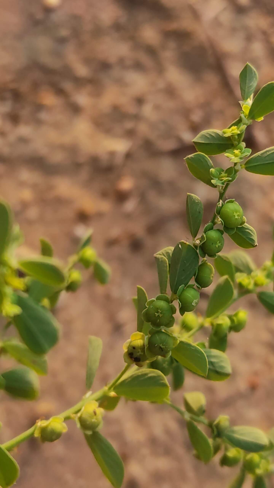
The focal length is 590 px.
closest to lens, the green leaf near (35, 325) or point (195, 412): the green leaf near (35, 325)
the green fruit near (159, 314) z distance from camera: 8cm
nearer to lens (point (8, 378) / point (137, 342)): point (137, 342)
